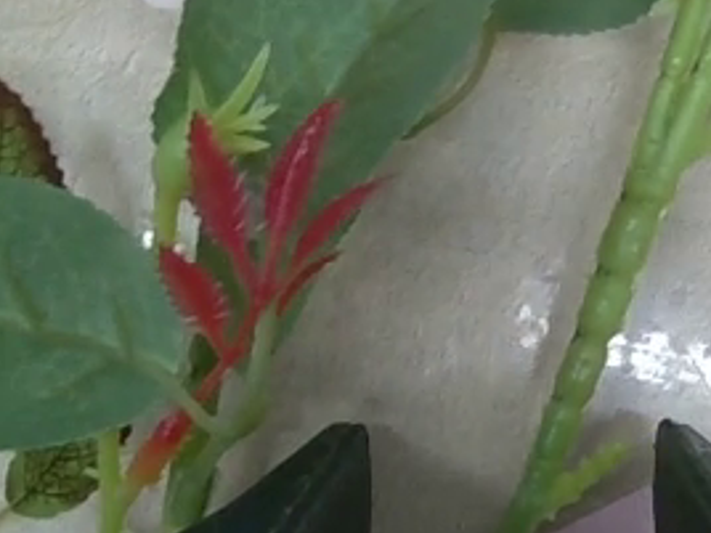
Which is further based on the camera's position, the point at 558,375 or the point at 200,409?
the point at 558,375

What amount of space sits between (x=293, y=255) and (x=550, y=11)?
0.06 metres

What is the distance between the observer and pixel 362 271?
153 millimetres

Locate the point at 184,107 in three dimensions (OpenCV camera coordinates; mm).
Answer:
(-17, -16, 110)

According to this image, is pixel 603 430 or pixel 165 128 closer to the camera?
pixel 165 128

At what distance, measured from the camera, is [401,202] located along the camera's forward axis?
0.504 feet

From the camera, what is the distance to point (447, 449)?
0.496 feet

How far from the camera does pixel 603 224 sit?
0.15 metres

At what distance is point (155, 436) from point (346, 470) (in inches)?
0.88

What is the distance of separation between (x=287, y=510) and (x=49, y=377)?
0.03 m

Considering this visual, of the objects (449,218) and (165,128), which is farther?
(449,218)

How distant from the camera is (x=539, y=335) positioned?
0.15 m

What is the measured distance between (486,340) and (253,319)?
0.159 ft

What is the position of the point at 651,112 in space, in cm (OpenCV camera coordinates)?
(4.0, -2.1, 13.8)

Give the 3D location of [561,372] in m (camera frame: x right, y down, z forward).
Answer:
(0.029, 0.015, 0.143)

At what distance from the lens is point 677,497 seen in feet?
0.38

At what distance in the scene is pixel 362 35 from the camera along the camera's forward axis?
107mm

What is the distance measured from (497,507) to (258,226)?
0.06m

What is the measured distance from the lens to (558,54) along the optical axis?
15.4 centimetres

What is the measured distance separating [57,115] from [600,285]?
0.08 metres

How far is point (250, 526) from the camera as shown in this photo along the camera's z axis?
0.10 meters
